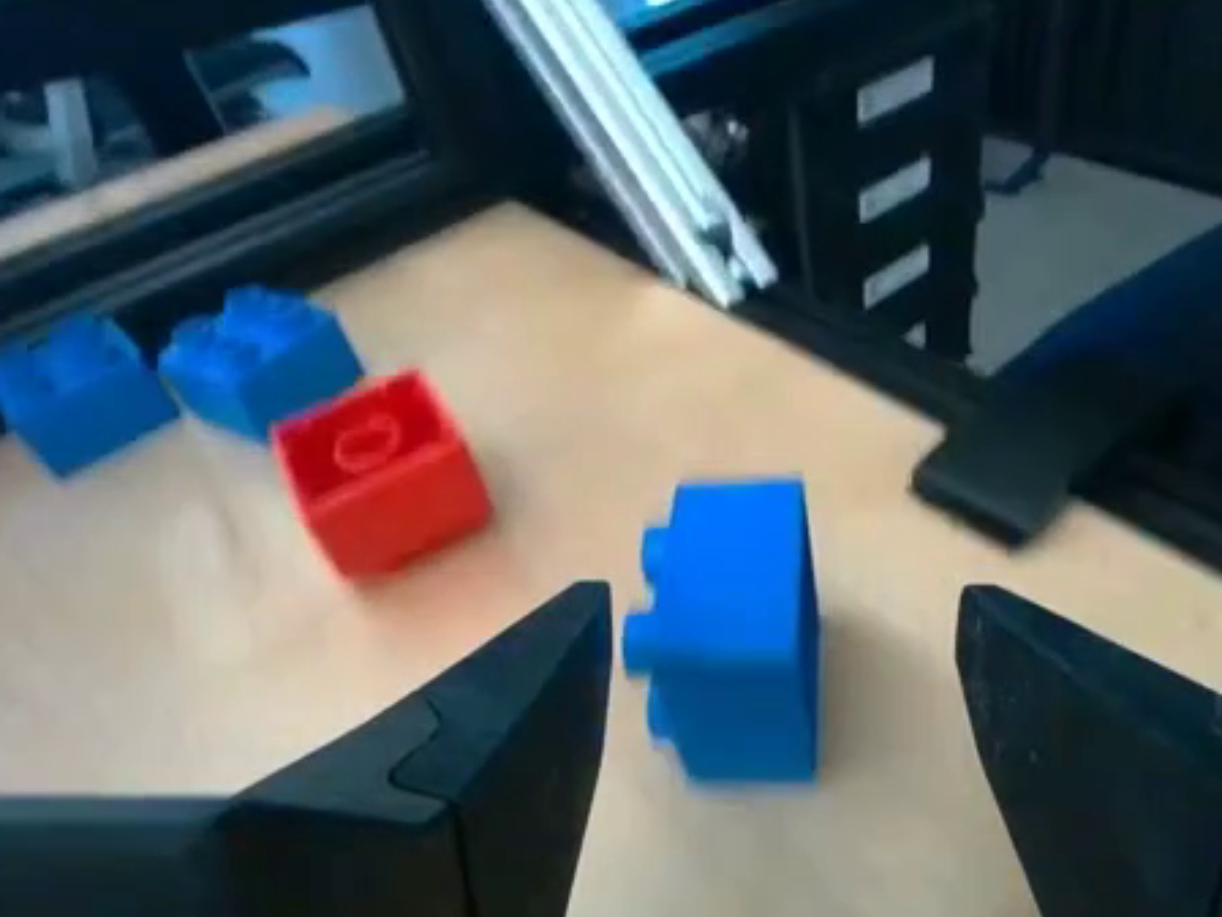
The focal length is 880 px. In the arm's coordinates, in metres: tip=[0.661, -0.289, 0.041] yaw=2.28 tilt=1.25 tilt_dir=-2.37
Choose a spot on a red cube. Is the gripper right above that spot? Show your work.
Red cube: at (382, 474)
Where the gripper would land: (792, 642)
Error right in the image ≈ -0.070 m
Error up in the image ≈ 0.049 m
Image right, in the arm's axes = (cos(yaw), sin(yaw)) = (cos(2.28), sin(2.28)) = (-0.651, 0.759)
Image up, in the arm's axes = (-sin(yaw), cos(yaw)) = (-0.759, -0.651)
Move = error right × image right + error up × image up = -0.070 × (-0.651, 0.759) + 0.049 × (-0.759, -0.651) = (0.008, -0.085) m
New position = tip + move = (0.661, -0.289) + (0.008, -0.085) = (0.669, -0.374) m
Distance to move = √(0.008² + (-0.085)²) = 0.085 m
Lined up (within 0.02 m)? 0.085 ≥ 0.02, so no
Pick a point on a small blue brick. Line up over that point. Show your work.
Small blue brick: at (730, 629)
Where the gripper would land: (792, 642)
Error right in the image ≈ -0.007 m
Error up in the image ≈ 0.002 m
Image right, in the arm's axes = (cos(yaw), sin(yaw)) = (cos(2.28), sin(2.28)) = (-0.651, 0.759)
Image up, in the arm's axes = (-sin(yaw), cos(yaw)) = (-0.759, -0.651)
Move = error right × image right + error up × image up = -0.007 × (-0.651, 0.759) + 0.002 × (-0.759, -0.651) = (0.003, -0.007) m
New position = tip + move = (0.661, -0.289) + (0.003, -0.007) = (0.664, -0.296) m
Distance to move = √(0.003² + (-0.007)²) = 0.008 m
Lined up before the move (within 0.02 m)? 0.008 < 0.02, so yes
